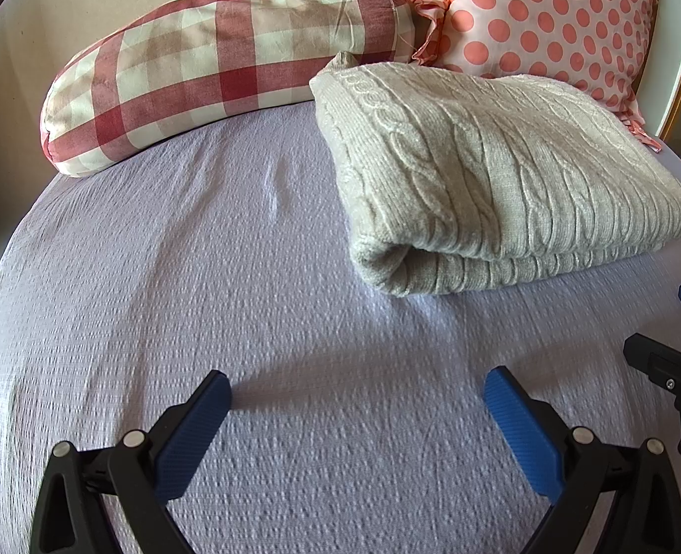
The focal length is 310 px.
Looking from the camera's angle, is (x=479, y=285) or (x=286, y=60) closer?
(x=479, y=285)

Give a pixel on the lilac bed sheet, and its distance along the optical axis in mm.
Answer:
(212, 263), 144 mm

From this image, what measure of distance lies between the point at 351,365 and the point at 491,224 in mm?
74

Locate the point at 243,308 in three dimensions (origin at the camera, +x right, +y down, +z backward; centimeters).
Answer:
(-4.2, 1.3, -12.7)

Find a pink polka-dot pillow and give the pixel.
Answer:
(550,24)

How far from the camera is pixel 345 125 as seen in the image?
0.116 m

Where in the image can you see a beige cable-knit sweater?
(490, 178)

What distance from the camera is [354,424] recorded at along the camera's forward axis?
96 mm

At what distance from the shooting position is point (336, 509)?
7.9 cm

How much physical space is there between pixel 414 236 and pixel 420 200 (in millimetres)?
12

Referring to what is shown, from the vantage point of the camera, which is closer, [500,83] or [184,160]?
[500,83]

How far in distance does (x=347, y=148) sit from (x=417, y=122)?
29mm

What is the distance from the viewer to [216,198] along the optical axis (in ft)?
0.573

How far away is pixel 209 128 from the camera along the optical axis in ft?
0.794

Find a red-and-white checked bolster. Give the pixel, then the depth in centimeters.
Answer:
[202,63], 19.2 centimeters

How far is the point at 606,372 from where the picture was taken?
3.71 inches

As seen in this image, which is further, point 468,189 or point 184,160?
point 184,160

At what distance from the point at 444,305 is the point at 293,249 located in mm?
74

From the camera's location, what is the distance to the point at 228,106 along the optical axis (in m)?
0.232

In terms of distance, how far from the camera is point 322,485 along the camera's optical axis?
0.276ft

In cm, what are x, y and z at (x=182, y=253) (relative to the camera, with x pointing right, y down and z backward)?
(-8.7, -1.3, -15.1)
